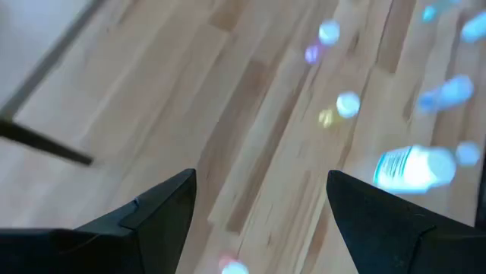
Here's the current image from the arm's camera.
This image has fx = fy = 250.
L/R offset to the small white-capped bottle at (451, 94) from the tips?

27.8 centimetres to the right

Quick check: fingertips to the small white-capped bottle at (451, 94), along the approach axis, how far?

About 24.5 centimetres

